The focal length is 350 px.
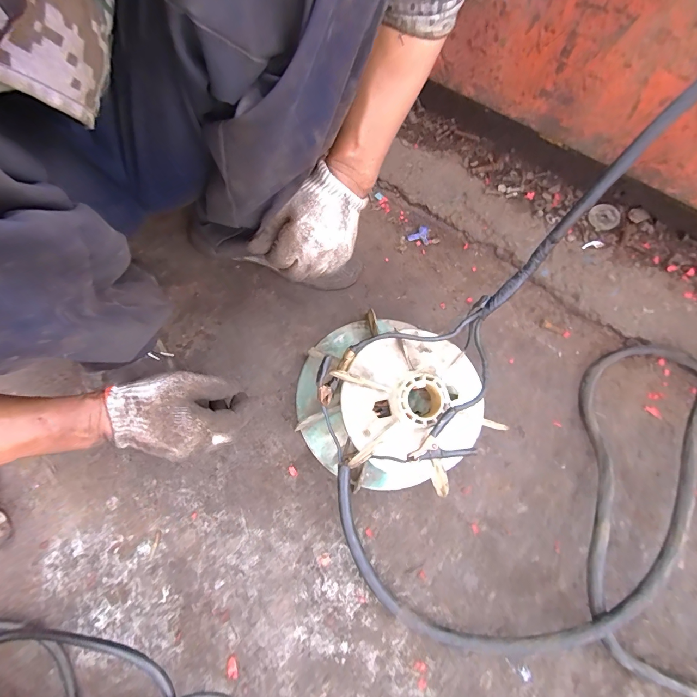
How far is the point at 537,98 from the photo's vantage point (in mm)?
419

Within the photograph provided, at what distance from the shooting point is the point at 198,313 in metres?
0.516

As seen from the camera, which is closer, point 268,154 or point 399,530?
point 268,154

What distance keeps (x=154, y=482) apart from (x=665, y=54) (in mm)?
713

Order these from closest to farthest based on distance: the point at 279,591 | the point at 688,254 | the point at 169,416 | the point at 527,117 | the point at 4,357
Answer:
the point at 4,357 → the point at 169,416 → the point at 279,591 → the point at 527,117 → the point at 688,254

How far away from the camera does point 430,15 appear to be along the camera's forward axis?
0.305m

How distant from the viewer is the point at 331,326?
52.5 cm

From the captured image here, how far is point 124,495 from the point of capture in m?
0.429

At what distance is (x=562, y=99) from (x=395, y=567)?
585 mm

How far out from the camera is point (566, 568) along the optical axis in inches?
16.58

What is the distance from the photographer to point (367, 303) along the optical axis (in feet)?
1.773

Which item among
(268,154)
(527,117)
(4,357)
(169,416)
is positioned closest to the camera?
(4,357)

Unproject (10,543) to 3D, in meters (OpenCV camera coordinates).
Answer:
(-0.393, 0.227, 0.405)

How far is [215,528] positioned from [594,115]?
657 mm

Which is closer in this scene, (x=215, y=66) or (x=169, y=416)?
(x=215, y=66)

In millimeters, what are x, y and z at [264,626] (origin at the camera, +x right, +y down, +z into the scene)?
(-93, 309, 386)

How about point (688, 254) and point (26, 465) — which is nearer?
point (26, 465)

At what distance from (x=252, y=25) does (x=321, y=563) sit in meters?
0.489

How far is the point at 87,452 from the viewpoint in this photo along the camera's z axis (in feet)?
1.464

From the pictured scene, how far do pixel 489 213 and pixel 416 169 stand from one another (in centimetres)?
14.3

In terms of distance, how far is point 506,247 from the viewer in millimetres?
544

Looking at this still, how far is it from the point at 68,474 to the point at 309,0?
1.771 ft

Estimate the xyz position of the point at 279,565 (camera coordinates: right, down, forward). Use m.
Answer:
(-0.081, 0.254, 0.408)
